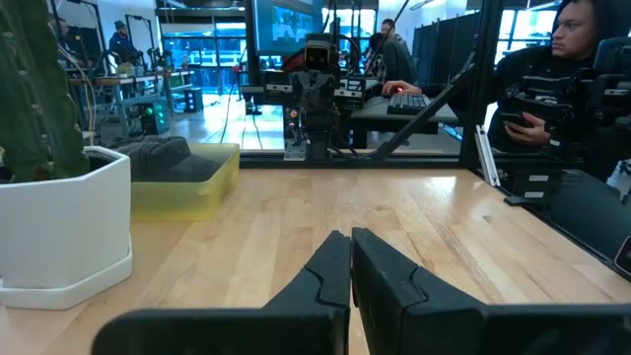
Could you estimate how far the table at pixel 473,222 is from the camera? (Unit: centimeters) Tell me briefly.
The camera is separated from the table at pixel 473,222 by 51.2 centimeters.

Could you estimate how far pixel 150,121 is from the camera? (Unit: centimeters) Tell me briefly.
The camera is separated from pixel 150,121 by 478.4 centimeters.

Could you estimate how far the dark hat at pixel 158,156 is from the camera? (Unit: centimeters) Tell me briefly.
The camera is separated from the dark hat at pixel 158,156 by 52.9 centimeters.

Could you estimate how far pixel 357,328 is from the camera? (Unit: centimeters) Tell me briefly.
The camera is separated from pixel 357,328 by 30.8 centimeters.

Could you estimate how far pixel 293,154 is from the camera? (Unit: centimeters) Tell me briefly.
The camera is separated from pixel 293,154 by 78.2 centimeters.

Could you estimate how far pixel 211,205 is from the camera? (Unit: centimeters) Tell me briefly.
The camera is separated from pixel 211,205 by 51.3 centimeters.

